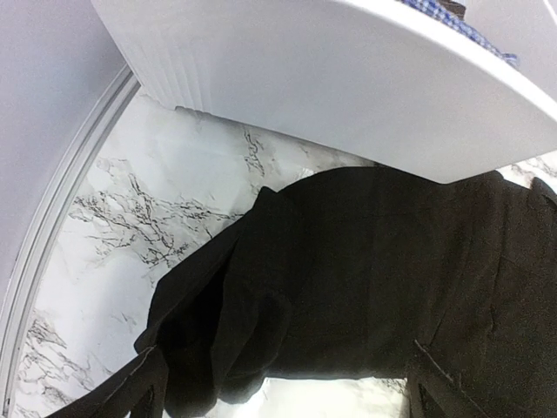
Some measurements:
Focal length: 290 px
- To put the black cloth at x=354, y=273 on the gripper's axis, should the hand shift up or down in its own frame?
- Shift down.
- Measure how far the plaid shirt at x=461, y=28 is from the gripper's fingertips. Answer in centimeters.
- Something like 15.9 cm.
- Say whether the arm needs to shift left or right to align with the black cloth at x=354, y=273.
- Right for the black cloth at x=354, y=273.
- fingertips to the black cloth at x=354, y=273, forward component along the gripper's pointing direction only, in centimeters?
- 12.3 cm forward.
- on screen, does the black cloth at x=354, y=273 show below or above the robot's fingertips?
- In the image, the black cloth at x=354, y=273 is above the robot's fingertips.
